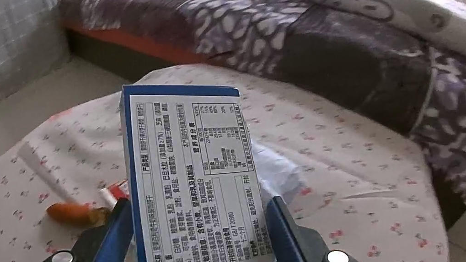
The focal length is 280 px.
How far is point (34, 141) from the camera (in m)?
0.392
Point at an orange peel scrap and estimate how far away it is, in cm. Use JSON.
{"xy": [72, 212], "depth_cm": 27.5}
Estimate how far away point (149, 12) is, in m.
0.700
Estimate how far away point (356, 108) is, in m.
0.417
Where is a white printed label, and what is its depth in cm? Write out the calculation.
Location: (195, 184)
Edges: (137, 193), (255, 170)
Apparent size = √((255 − 137)² + (193 − 170)²) = 120 px
Physical size ≈ 4.9 cm
Distance = focal length × physical size ÷ apparent size = 280 × 4.9 ÷ 120 = 11.4 cm
